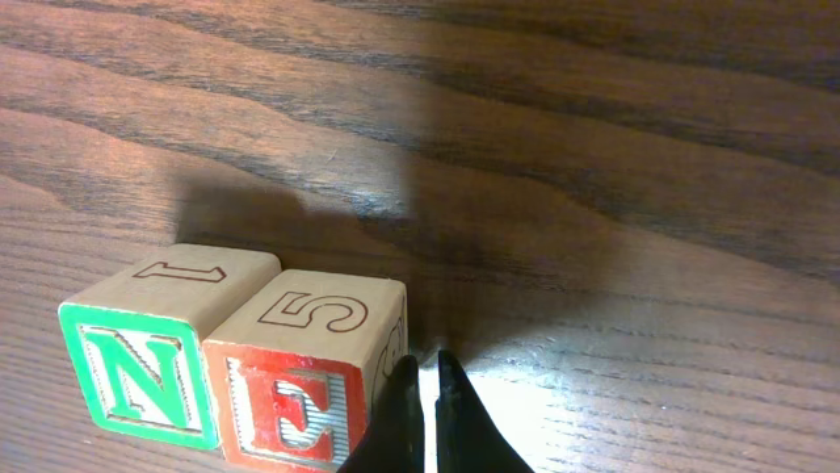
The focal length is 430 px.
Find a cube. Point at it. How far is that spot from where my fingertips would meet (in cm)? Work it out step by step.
Where the fingertips would meet: at (414, 390), depth ≈ 9.5 cm
Cube: at (138, 321), depth ≈ 7.6 cm
Ahead = object depth − fingertip depth = 7.6 − 9.5 = -1.9 cm
Right of the fingertips ≈ -5.0 cm
Down from the fingertips ≈ -1.9 cm
Total distance = √(ahead² + right² + down²) = √((-1.9)² + (-5.0)² + (-1.9)²) = 5.7 cm
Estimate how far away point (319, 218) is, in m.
0.095
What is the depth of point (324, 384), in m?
0.072
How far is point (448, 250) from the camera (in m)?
0.091
